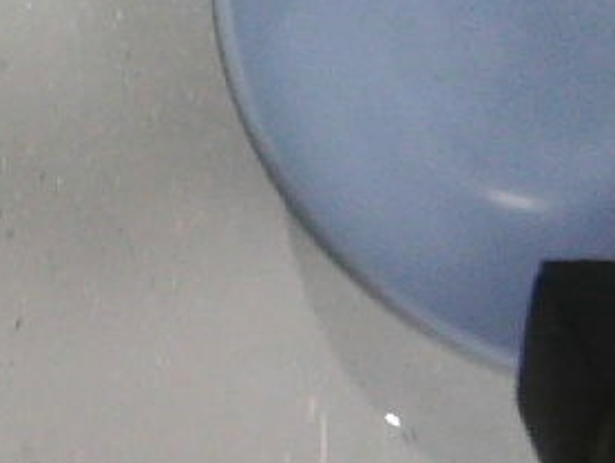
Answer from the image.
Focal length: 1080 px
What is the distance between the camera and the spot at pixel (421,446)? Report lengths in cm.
23.6 centimetres
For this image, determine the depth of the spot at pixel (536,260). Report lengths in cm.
23.0 centimetres
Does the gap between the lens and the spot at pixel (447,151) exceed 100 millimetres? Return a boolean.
True
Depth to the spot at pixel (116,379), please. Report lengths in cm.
23.2 centimetres
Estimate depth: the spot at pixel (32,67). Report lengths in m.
0.230 metres
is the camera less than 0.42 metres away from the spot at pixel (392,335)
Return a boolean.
True
